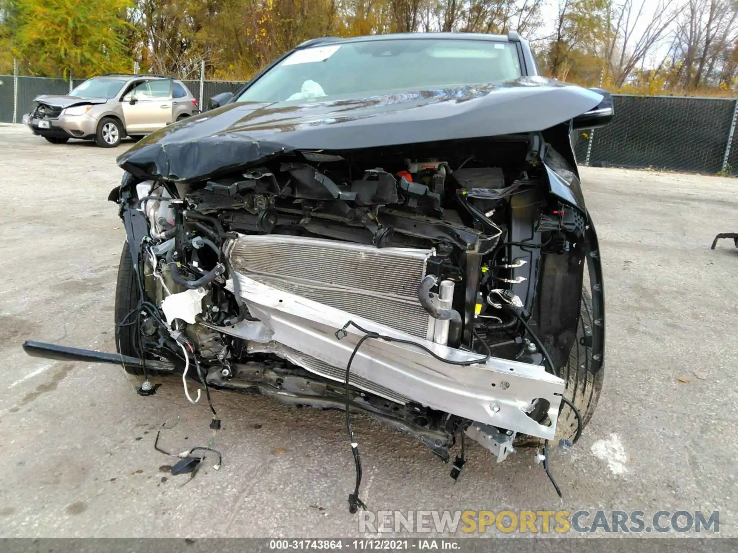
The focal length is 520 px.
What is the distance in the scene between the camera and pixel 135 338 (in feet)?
7.94

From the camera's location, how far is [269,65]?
3740mm

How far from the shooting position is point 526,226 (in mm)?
1926

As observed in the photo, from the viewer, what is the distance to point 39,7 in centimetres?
1620

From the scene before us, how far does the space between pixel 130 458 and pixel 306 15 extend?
17.8m

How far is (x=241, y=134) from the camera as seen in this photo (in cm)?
195

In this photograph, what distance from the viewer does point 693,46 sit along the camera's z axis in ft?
80.3

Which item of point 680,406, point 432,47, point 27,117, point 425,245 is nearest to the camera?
point 425,245

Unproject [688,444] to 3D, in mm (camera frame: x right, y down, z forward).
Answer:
(1448, 761, 2361)

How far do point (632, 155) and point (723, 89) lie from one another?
8779 millimetres

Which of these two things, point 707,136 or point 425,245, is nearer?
point 425,245

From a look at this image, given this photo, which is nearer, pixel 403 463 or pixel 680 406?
pixel 403 463

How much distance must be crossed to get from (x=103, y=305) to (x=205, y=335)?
185 cm

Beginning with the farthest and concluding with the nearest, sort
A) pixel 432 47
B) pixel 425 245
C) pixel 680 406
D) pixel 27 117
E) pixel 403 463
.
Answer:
1. pixel 27 117
2. pixel 432 47
3. pixel 680 406
4. pixel 403 463
5. pixel 425 245

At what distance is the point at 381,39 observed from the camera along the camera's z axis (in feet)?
11.4

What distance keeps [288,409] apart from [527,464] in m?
1.13

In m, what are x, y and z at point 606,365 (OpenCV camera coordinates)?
(1.39, 0.52, 3.06)

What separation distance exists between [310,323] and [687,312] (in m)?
3.26

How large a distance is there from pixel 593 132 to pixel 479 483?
12.9m

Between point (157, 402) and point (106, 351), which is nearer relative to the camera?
point (157, 402)

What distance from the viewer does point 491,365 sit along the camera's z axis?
1.74 m

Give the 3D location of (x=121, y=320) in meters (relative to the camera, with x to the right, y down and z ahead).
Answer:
(-1.19, 0.21, 2.50)

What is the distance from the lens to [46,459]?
212 cm
